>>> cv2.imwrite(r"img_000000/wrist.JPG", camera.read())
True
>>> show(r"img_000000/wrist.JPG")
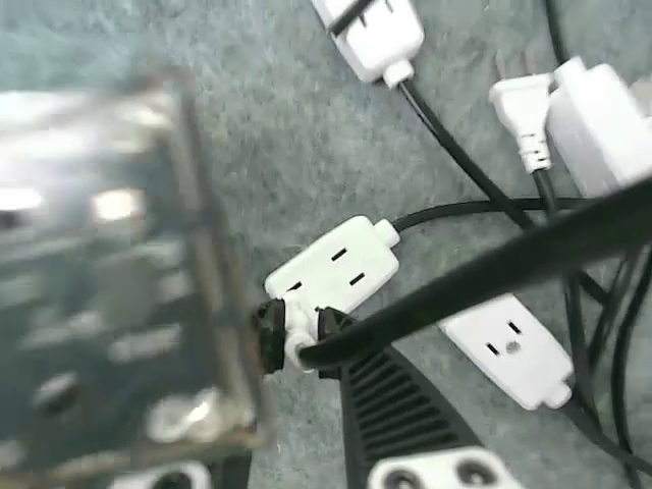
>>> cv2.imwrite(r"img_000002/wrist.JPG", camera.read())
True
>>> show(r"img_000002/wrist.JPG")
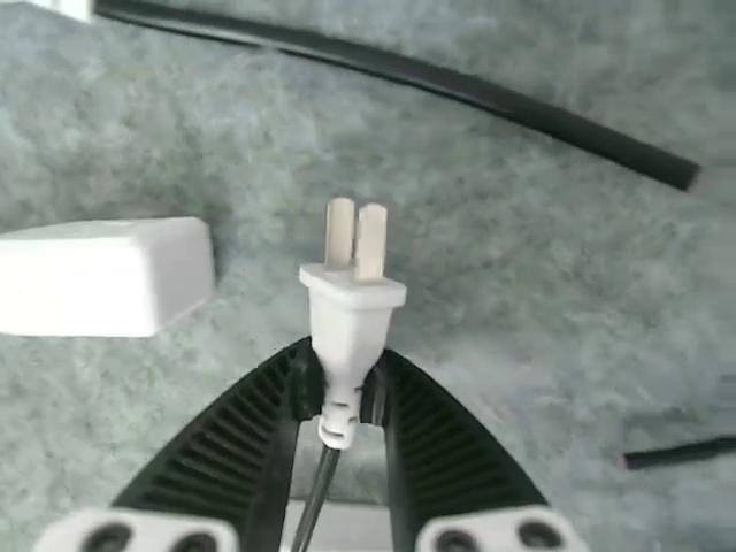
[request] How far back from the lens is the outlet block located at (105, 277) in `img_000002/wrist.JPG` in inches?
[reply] 4.1 inches.
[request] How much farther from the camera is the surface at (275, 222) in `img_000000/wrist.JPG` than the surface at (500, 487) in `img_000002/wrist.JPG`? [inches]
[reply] 4.5 inches.
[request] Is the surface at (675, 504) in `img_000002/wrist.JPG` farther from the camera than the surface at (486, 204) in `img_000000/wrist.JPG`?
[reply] No.
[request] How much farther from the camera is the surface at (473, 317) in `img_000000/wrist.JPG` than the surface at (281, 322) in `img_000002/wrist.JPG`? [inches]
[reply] 2.0 inches.
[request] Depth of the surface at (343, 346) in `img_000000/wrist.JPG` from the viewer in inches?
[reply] 4.2 inches.
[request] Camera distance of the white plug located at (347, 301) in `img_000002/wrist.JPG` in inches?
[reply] 4.1 inches.
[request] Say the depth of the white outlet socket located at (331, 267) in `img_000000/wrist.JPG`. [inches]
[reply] 7.1 inches.
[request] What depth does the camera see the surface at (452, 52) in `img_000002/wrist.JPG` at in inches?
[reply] 4.4 inches.
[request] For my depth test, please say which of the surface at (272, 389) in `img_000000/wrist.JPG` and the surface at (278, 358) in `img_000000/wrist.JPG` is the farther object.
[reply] The surface at (272, 389) in `img_000000/wrist.JPG`.
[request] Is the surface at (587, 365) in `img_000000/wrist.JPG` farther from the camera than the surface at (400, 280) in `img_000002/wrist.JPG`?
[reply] Yes.
